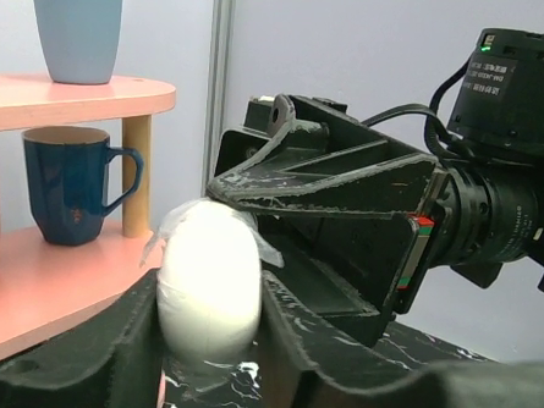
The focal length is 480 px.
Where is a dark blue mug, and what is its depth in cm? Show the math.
Position in the image: (69, 156)
Edge pixels: (29, 189), (141, 177)
Size in the image = √((141 − 29)² + (189 − 177)²) = 113 px
Physical size ≈ 10.7 cm
Distance = focal length × physical size ÷ size in the image = 480 × 10.7 ÷ 113 = 45.5 cm
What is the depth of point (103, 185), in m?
0.473
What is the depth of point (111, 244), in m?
0.498
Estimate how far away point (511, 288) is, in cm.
71.6
